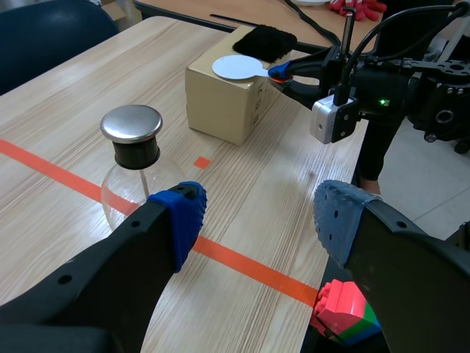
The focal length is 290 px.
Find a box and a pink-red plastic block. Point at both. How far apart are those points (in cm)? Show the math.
Box: pixel (224, 108), depth ~ 41.4 cm
Pink-red plastic block: pixel (340, 307), depth ~ 26.5 cm
Gap across the image ~ 24.8 cm
Depth gap = 41.4 - 26.5 = 14.9 cm
Total distance = sqrt(gap across the image**2 + depth gap**2) = sqrt(24.8**2 + 14.9**2) = 28.9 cm
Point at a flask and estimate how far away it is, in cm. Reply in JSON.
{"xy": [142, 173], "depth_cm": 26.4}
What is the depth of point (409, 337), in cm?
8.5
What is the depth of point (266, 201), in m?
0.385
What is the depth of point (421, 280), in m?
0.079
